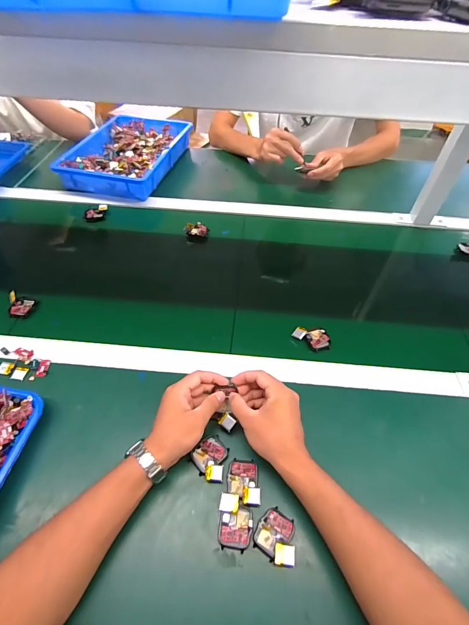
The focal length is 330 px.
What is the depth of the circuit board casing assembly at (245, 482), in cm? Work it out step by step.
Endpoints: (244, 460), (244, 505)
Real size ≈ 5.7 cm
Apparent size = 505 - 460 = 45 px
Depth = focal length * real size / apparent size = 330 * 5.7 / 45 = 41.8 cm
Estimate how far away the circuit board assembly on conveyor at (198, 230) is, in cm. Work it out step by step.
Endpoints: (184, 228), (209, 230)
Real size ≈ 5.6 cm
Apparent size = sqrt((209 - 184)^2 + (230 - 228)^2) = 25 px
Depth = focal length * real size / apparent size = 330 * 5.6 / 25 = 73.9 cm
